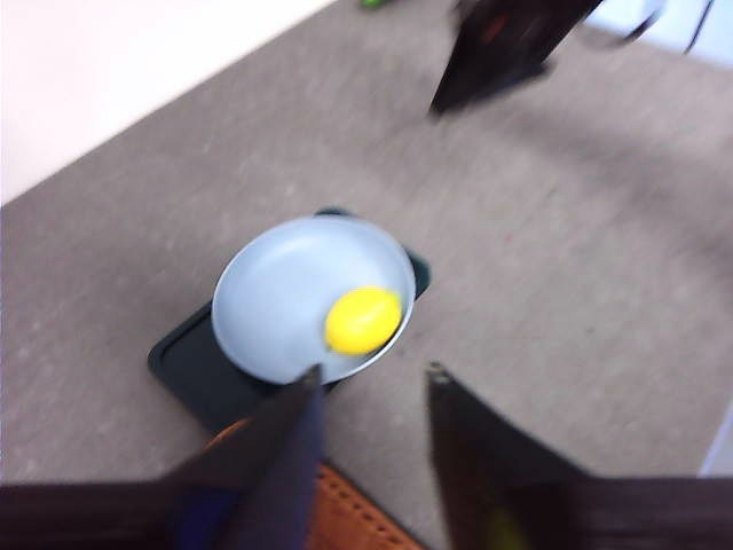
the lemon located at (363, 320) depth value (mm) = 475
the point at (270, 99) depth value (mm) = 780
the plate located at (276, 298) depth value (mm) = 558
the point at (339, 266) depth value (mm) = 578
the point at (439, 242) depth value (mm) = 596
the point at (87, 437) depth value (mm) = 482
